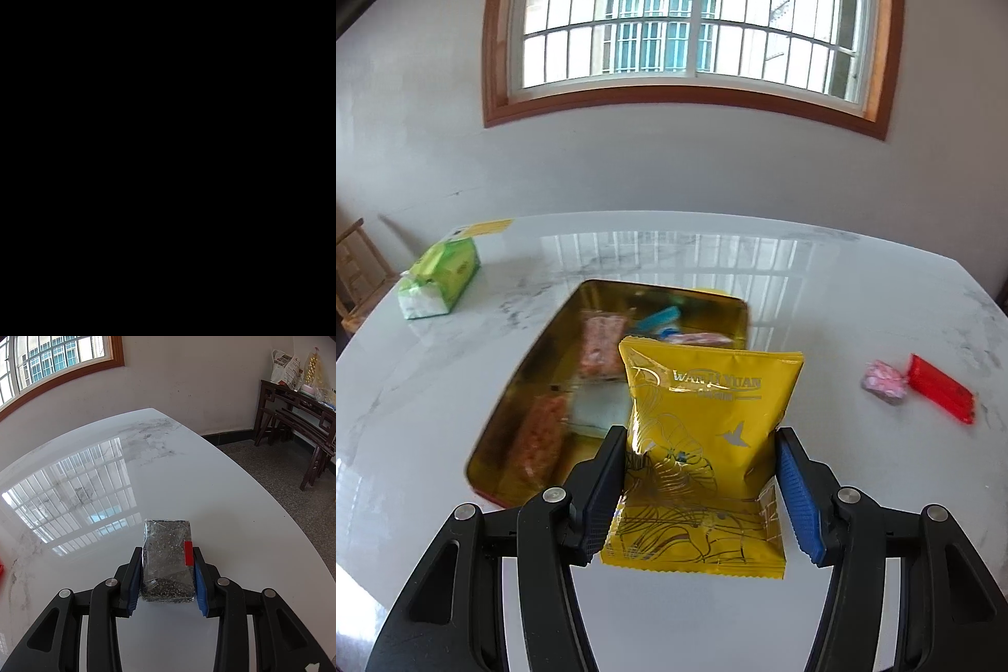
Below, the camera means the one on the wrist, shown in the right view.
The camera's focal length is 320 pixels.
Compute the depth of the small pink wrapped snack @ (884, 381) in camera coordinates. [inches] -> 10.3in
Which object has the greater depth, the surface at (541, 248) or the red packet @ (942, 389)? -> the surface at (541, 248)
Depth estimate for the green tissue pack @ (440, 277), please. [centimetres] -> 35.7cm
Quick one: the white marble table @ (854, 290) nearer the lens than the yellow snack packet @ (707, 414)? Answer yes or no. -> no
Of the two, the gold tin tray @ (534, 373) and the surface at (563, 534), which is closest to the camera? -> the surface at (563, 534)
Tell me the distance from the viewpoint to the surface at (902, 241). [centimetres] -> 116.2cm
